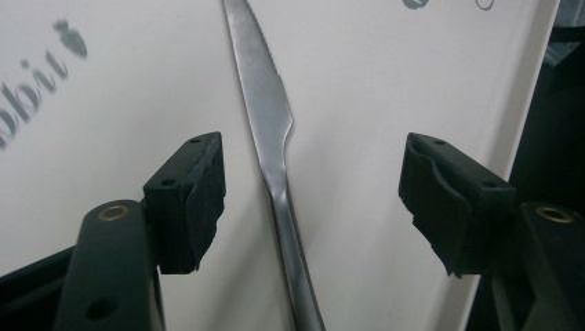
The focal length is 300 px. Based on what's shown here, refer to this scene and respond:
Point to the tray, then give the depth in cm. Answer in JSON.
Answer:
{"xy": [387, 104], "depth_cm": 16.8}

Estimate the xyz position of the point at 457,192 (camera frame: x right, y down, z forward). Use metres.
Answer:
(0.044, 0.007, 0.080)

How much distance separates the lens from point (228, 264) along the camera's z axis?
13.2cm

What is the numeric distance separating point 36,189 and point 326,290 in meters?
0.131

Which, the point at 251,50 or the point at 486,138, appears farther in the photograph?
the point at 486,138

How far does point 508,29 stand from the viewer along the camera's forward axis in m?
0.200

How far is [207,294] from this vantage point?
0.128 m

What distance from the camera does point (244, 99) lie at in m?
0.149

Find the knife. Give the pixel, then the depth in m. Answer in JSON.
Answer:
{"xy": [272, 157], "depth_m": 0.146}

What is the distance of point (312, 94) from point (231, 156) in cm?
5.4

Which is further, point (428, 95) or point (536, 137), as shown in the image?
point (536, 137)

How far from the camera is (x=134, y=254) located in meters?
0.057

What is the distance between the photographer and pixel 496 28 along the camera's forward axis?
7.81 inches

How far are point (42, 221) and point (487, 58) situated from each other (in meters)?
0.255

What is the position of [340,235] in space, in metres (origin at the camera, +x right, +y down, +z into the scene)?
(0.023, 0.034, 0.146)

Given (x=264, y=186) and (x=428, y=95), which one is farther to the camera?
(x=428, y=95)

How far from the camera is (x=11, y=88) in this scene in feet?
0.414

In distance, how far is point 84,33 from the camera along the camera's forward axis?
0.452 feet

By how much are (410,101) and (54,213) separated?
18.1 cm
